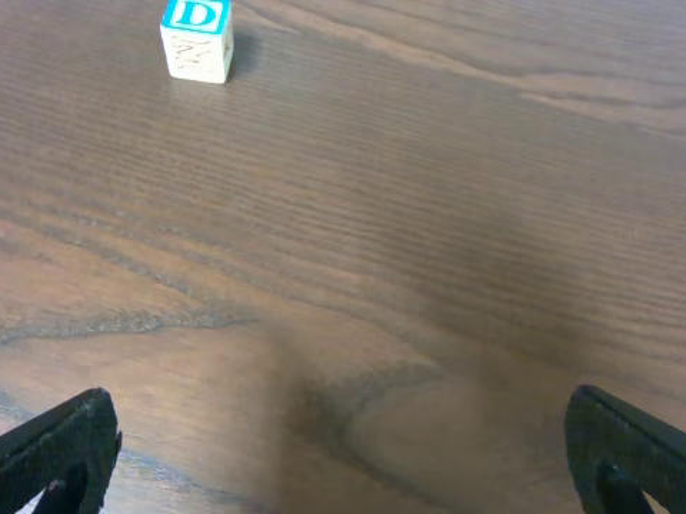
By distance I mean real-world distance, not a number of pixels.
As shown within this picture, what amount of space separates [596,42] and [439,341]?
257 mm

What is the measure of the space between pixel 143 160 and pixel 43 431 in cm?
16.7

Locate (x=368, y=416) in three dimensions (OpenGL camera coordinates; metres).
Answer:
(0.010, -0.062, -0.179)

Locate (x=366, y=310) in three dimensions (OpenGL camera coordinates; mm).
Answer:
(10, -23, -199)

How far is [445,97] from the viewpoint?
269 millimetres

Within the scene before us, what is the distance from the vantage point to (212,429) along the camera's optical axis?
169 millimetres

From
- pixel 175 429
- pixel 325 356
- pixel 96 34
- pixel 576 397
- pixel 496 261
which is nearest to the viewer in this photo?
pixel 576 397

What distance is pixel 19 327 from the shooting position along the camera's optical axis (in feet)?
0.57

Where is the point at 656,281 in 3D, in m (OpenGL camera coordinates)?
(0.155, -0.012, -0.230)

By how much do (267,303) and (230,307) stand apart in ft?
0.05

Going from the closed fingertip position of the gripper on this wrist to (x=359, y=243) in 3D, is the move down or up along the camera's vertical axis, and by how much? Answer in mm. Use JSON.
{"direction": "up", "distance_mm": 41}

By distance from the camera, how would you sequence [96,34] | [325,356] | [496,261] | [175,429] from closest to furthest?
[175,429] < [325,356] < [496,261] < [96,34]

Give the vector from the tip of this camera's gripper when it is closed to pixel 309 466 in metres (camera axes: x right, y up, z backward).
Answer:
(-0.010, -0.042, -0.073)

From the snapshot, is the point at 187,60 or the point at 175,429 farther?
the point at 187,60

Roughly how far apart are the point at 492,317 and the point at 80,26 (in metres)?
0.27

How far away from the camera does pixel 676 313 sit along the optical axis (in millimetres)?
223

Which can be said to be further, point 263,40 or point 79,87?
point 263,40

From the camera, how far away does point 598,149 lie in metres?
0.27

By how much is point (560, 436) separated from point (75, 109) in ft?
0.87

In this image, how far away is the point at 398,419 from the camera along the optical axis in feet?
0.59

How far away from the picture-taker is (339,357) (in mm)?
188

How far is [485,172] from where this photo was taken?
0.25 m

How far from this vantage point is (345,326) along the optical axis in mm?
195

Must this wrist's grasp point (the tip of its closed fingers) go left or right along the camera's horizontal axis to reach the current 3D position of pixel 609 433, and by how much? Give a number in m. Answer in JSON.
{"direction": "right", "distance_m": 0.047}

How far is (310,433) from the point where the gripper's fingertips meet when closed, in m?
0.09

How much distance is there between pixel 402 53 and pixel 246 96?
0.10 m

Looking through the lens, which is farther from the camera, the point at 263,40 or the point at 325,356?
the point at 263,40
